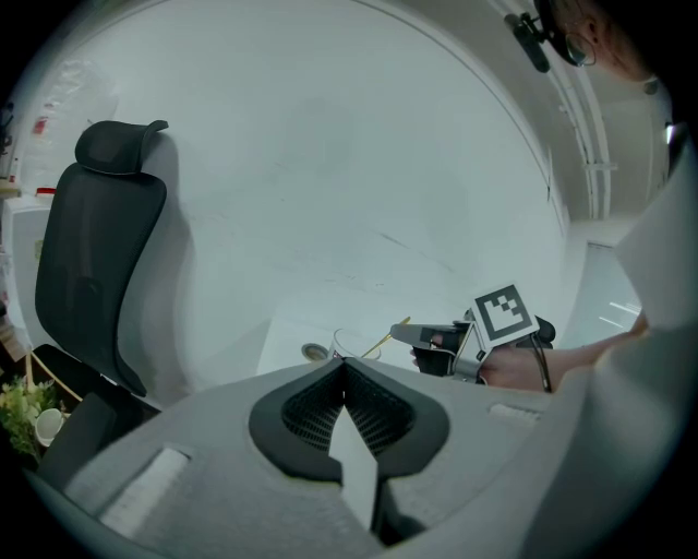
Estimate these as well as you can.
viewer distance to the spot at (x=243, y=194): 33cm
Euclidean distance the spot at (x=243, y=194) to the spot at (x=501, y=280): 109cm
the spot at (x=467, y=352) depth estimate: 15cm
